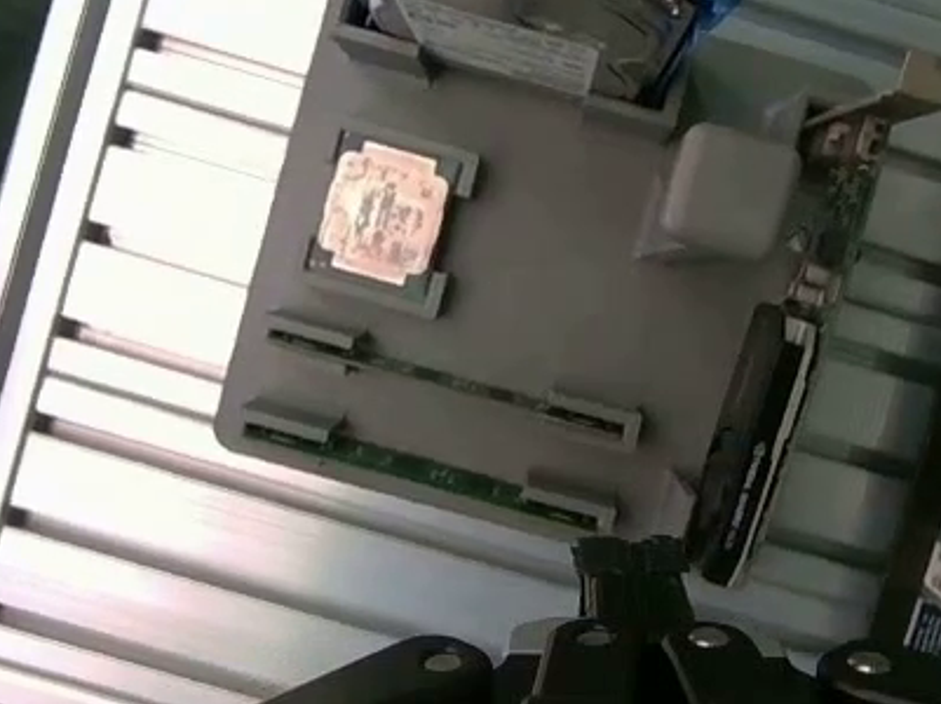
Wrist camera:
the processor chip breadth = 43 mm
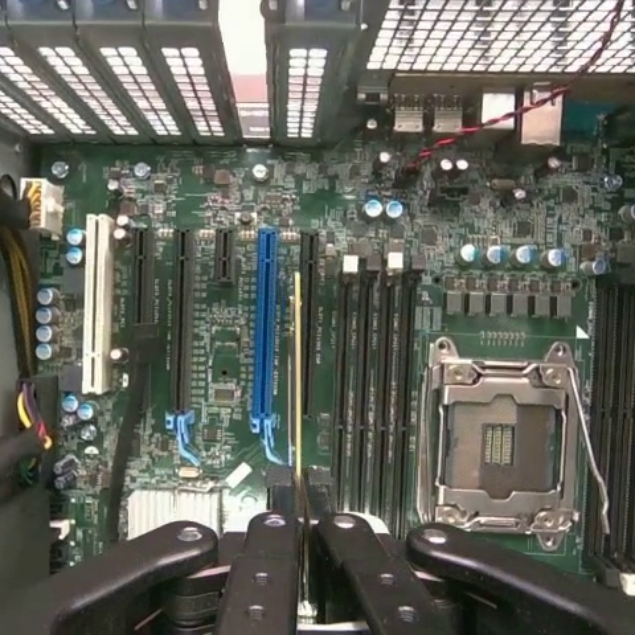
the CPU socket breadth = 76 mm
